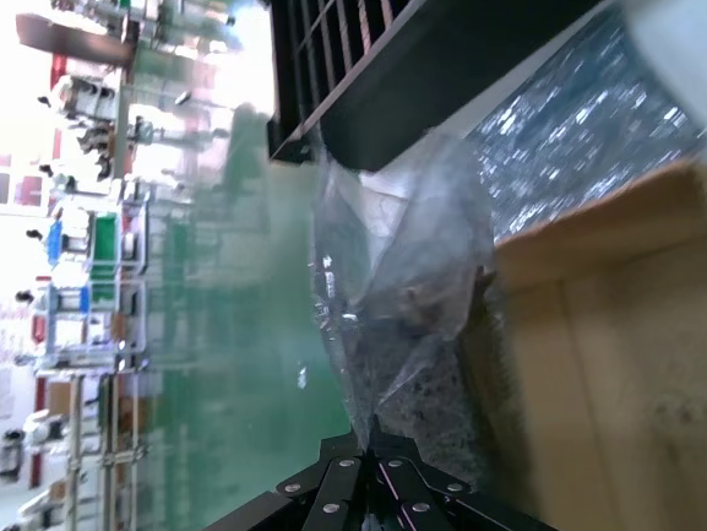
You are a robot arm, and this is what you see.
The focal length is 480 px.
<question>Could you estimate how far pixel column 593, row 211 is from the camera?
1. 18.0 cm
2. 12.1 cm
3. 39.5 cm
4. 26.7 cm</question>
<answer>4</answer>
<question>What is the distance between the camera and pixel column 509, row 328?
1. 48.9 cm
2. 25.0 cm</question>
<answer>1</answer>
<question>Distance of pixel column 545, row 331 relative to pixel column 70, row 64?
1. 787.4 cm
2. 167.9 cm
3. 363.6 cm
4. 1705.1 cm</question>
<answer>1</answer>
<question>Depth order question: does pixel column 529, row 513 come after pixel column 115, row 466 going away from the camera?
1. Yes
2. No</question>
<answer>2</answer>
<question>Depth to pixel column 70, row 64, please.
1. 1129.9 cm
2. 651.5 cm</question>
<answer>2</answer>
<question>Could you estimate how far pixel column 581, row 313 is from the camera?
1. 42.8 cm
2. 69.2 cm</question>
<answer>1</answer>
